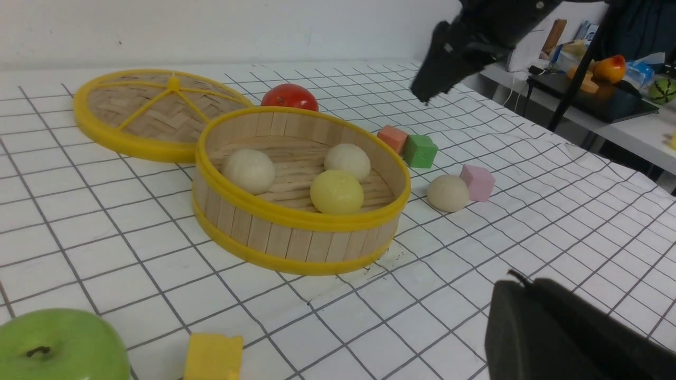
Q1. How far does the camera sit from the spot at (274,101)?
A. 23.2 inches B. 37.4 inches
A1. A

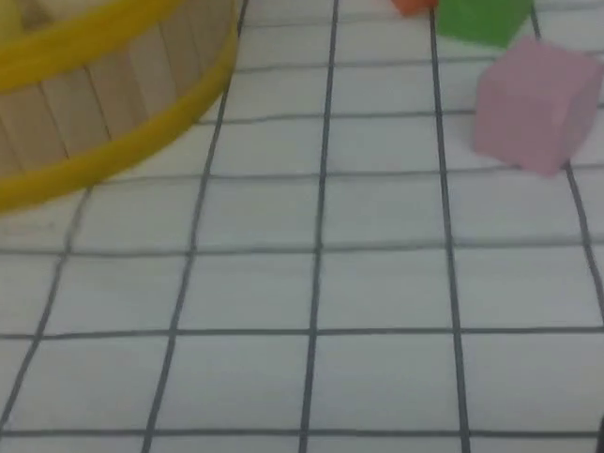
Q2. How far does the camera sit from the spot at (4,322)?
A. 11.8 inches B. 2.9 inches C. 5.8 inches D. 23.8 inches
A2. A

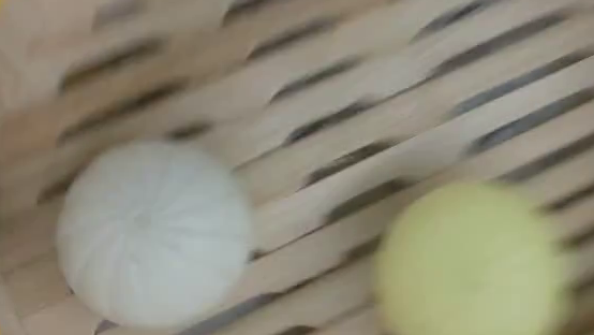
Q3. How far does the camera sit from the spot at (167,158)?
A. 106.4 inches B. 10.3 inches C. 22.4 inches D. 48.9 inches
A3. B

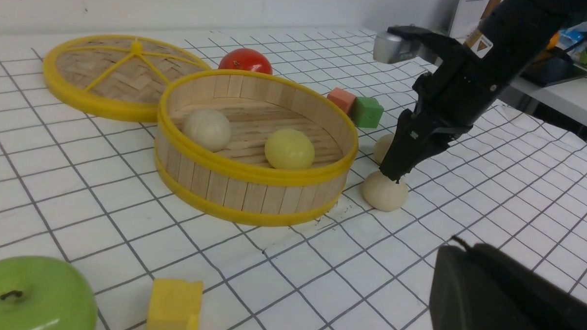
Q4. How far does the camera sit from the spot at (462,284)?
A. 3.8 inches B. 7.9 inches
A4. A

